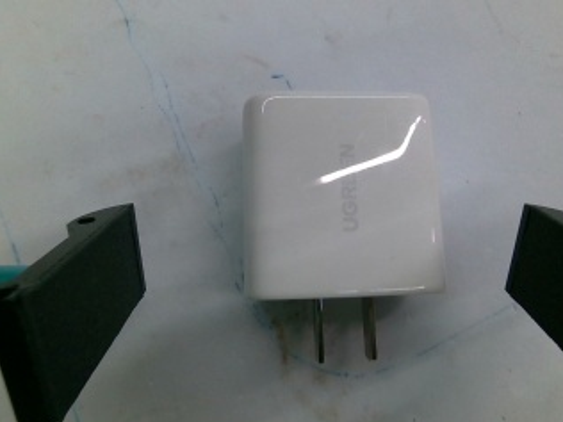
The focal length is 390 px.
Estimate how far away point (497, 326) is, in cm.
11.2
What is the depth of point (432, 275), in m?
0.085
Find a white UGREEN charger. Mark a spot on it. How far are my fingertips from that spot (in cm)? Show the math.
Where the fingertips would meet: pixel (325, 220), depth ≈ 11.2 cm
White UGREEN charger: pixel (344, 239), depth ≈ 8.5 cm
Forward = object depth − fingertip depth = 8.5 − 11.2 = -2.7 cm
Right of the fingertips ≈ 0.2 cm
Down from the fingertips ≈ 0.4 cm
Total distance = √(forward² + right² + down²) = √((-2.7)² + 0.2² + 0.4²) = 2.7 cm
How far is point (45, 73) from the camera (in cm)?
11.5
